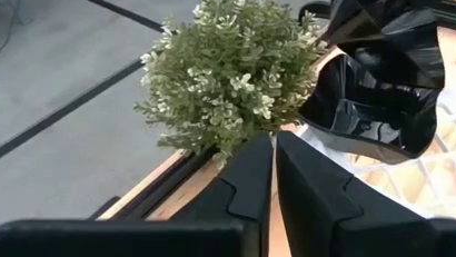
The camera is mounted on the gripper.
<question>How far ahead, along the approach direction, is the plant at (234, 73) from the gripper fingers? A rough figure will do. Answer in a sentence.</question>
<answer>Along where the gripper points, the separation between its tips and the plant at (234, 73) is 8 in.</answer>
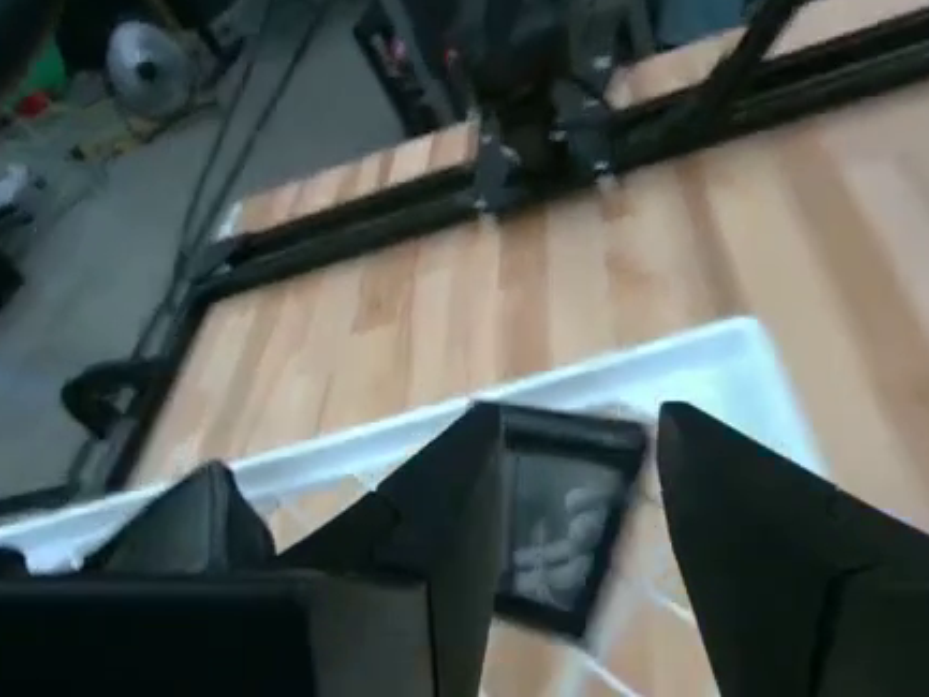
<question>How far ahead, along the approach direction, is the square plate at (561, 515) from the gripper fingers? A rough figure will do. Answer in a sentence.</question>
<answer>Along where the gripper points, the separation between its tips and the square plate at (561, 515) is 3 in.</answer>
